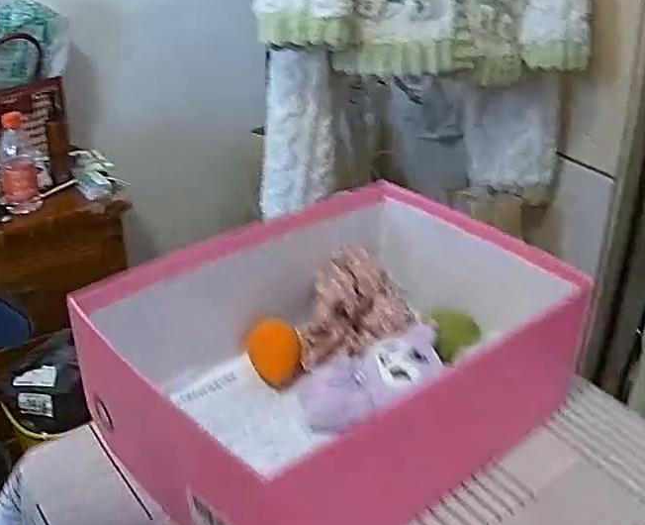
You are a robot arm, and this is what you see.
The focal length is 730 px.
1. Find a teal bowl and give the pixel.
I don't see the teal bowl anywhere in the frame.
2. Find the pink box and give the pixel.
345,515
